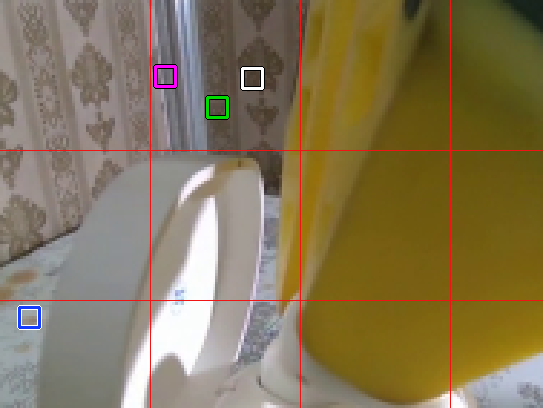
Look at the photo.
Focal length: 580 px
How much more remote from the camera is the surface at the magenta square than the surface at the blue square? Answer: Roughly 31.8 cm.
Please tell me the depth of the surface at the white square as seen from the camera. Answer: Close to 80.5 cm.
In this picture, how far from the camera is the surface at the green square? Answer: Somewhere near 84.6 cm.
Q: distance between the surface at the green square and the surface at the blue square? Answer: Somewhere around 43.1 cm.
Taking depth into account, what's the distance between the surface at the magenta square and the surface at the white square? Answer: Roughly 11.9 cm in a straight line.
